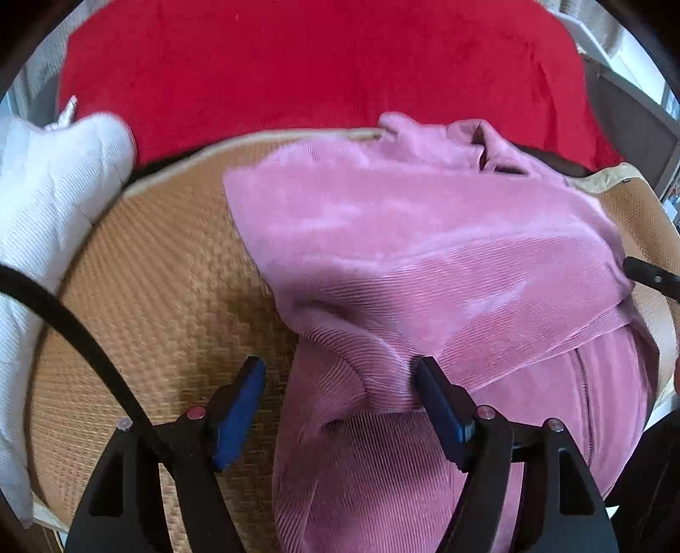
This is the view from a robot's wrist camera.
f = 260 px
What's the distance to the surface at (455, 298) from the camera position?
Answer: 12 centimeters
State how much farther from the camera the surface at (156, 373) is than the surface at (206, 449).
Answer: 7 centimeters
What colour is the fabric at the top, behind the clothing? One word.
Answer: Red
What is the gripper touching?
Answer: One of its fingers is pressed against the folds of a pink ribbed garment.
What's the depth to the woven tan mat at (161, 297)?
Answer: 17 centimeters
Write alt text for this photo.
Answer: A black two-fingered gripper reaches towards bunched, soft clothing on a woven surface.
